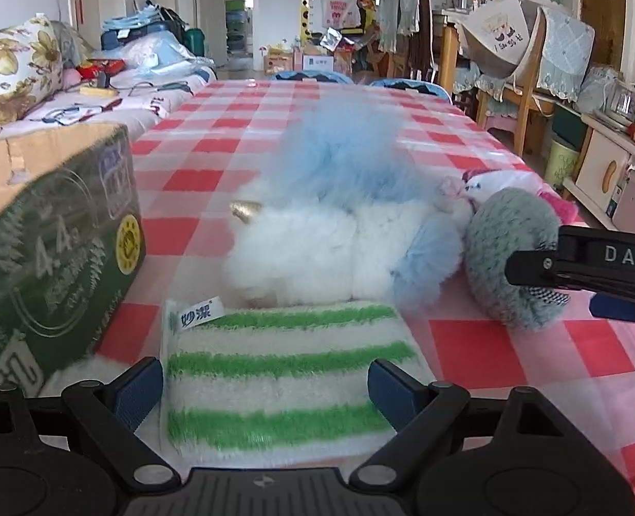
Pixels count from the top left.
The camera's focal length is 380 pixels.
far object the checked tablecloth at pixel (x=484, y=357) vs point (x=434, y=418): The checked tablecloth at pixel (x=484, y=357).
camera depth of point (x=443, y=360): 6.6 inches.
